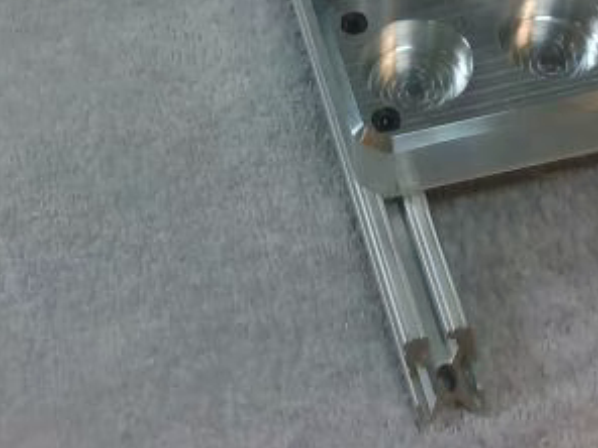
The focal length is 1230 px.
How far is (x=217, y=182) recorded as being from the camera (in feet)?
1.60

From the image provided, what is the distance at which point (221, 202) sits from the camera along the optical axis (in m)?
0.48

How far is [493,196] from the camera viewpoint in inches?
18.83

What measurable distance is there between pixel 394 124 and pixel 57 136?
0.496ft

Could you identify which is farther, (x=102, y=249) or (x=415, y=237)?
(x=102, y=249)

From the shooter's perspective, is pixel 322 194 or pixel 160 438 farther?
pixel 322 194

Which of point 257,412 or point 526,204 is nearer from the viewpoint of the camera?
point 257,412

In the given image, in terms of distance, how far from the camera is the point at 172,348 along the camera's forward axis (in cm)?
45.4

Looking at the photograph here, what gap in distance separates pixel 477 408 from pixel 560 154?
0.10 m

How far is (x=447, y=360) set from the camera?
0.43 metres

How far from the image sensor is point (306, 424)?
436mm

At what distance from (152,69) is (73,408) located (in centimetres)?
15.2

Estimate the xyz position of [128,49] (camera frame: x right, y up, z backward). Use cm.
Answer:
(-7.3, 7.5, -52.4)

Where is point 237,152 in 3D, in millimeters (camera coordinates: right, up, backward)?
(-25, 29, -495)

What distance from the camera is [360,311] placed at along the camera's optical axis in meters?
0.46

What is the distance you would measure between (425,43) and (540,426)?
143 millimetres

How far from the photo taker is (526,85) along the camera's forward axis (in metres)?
0.44

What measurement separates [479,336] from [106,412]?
0.450 feet

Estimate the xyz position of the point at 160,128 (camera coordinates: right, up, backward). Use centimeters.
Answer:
(-5.7, 3.9, -50.3)

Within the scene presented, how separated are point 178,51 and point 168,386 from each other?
0.501ft

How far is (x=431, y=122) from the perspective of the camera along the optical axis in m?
0.43
